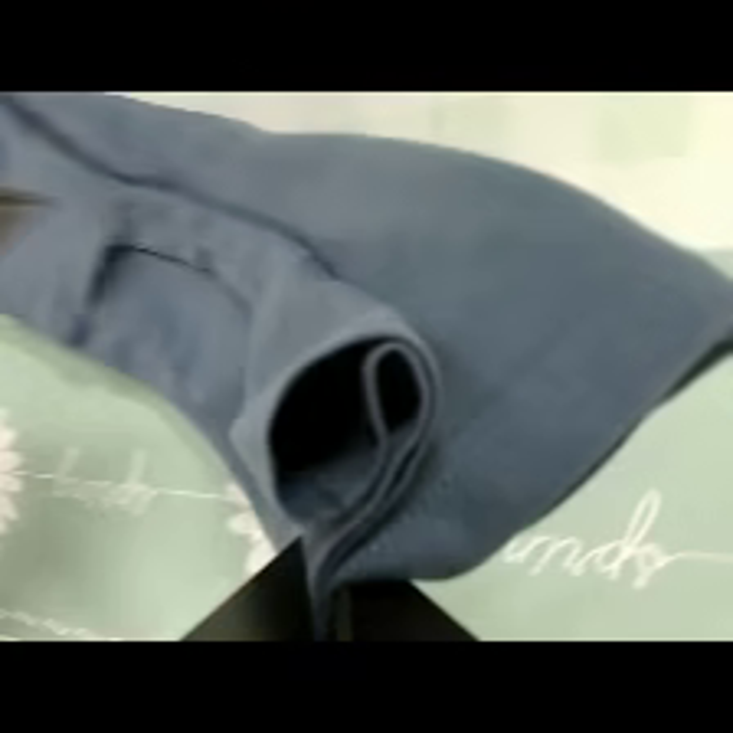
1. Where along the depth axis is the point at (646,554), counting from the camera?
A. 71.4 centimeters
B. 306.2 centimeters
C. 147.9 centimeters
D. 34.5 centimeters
D. 34.5 centimeters
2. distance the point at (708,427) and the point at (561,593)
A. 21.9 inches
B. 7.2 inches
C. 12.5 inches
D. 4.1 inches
D. 4.1 inches
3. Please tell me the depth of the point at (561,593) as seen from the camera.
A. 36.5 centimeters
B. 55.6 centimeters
A. 36.5 centimeters
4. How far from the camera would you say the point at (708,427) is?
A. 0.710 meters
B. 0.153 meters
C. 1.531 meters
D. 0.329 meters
D. 0.329 meters
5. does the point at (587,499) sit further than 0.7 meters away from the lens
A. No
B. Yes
A. No
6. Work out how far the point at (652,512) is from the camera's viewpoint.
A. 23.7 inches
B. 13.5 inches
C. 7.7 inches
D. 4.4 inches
B. 13.5 inches
